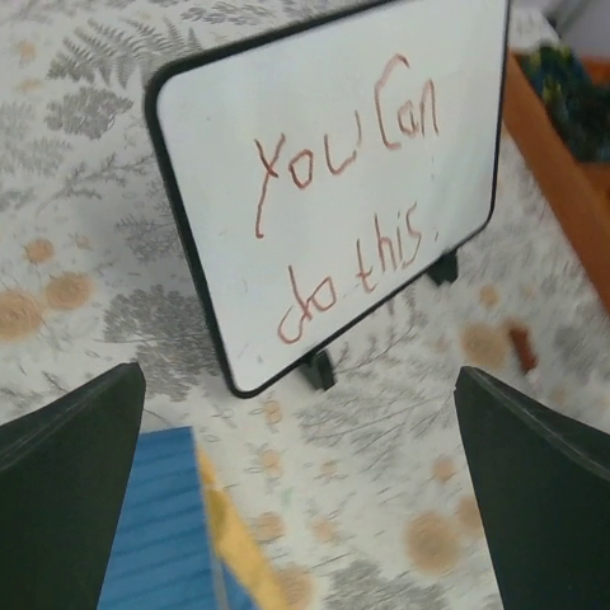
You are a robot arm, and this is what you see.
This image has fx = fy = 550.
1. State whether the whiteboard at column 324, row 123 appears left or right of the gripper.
right
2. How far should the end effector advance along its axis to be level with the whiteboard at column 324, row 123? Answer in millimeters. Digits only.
205
